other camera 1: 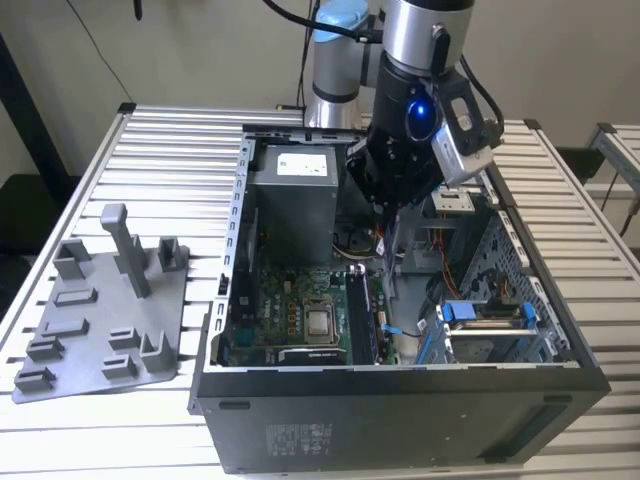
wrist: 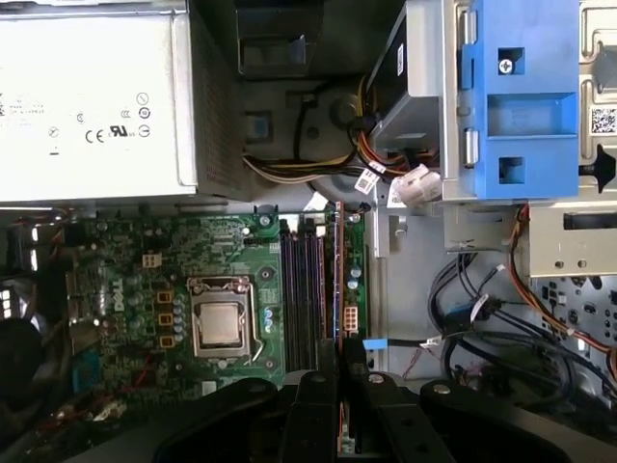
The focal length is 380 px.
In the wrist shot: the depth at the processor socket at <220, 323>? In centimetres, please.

Roughly 30.7 centimetres.

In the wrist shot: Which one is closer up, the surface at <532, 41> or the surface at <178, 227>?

The nearer one is the surface at <532, 41>.

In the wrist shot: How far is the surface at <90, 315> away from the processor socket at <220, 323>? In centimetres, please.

The distance is about 10.9 centimetres.

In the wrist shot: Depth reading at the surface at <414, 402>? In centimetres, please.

Maybe 10.1 centimetres.

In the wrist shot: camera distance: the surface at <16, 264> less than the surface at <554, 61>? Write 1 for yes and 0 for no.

0

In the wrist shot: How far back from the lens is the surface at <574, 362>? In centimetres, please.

About 26.2 centimetres from the camera.

